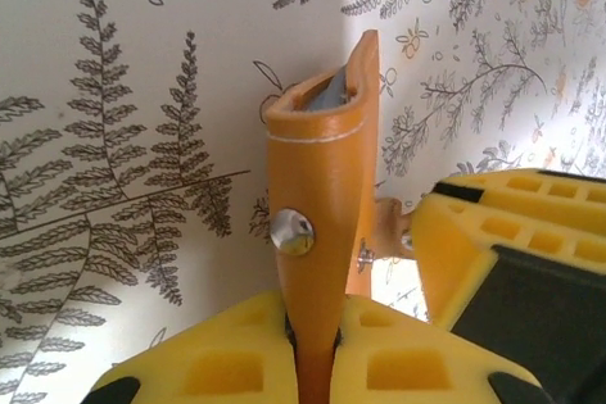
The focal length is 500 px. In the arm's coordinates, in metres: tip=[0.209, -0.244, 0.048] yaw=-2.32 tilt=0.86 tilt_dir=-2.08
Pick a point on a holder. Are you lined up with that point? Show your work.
Holder: pixel (317, 175)
Where the gripper would land if it went straight down: (197, 258)
Gap right in the image ≈ -0.013 m, after correcting for the viewing angle (in raw pixels, the point is right of the landing spot)
Gap up in the image ≈ 0.036 m
Image right, in the arm's axes = (cos(yaw), sin(yaw)) = (cos(-2.32), sin(-2.32)) = (-0.681, -0.732)
Image up, in the arm's axes = (-sin(yaw), cos(yaw)) = (0.732, -0.681)
Move = gap right · image right + gap up · image up = -0.013 · (-0.681, -0.732) + 0.036 · (0.732, -0.681) = (0.035, -0.015) m
Target = tip + move = (0.209, -0.244) + (0.035, -0.015) = (0.244, -0.259) m
Length of the move = √(0.035² + (-0.015)²) = 0.038 m
Lined up (within 0.02 m)? 0.038 ≥ 0.02, so no
